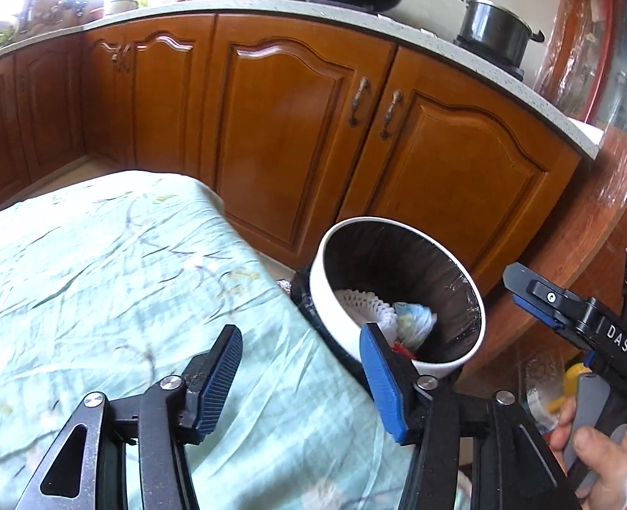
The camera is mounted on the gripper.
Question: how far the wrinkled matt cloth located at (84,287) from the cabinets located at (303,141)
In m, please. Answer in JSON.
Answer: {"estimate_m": 0.548}

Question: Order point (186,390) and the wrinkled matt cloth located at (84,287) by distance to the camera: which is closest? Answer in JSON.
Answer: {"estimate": "point (186,390)"}

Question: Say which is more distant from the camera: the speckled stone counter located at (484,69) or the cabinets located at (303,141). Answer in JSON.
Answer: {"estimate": "cabinets"}

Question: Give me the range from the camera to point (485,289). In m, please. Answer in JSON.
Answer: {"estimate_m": 0.623}

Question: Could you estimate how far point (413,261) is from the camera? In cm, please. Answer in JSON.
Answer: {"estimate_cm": 36.2}

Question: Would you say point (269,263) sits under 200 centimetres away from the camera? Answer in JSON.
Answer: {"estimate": true}

